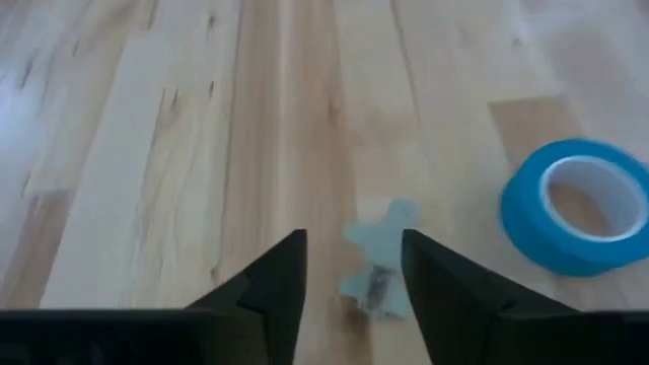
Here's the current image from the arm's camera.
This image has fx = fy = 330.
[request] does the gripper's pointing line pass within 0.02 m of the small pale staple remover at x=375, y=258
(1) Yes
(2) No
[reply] 2
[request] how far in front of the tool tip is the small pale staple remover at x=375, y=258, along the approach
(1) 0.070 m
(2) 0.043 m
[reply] 2
